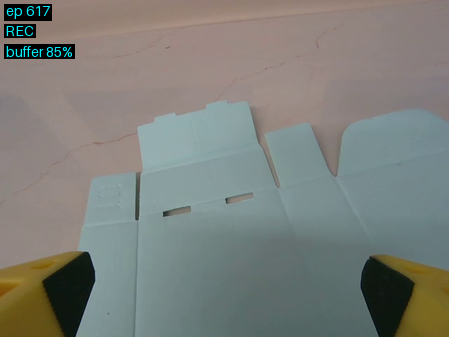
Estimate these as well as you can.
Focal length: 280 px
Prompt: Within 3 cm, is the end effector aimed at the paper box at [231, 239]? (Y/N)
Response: N.

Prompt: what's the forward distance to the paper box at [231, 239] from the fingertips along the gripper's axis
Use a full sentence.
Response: Along where the gripper points, the separation between its tips and the paper box at [231, 239] is 6.8 cm.

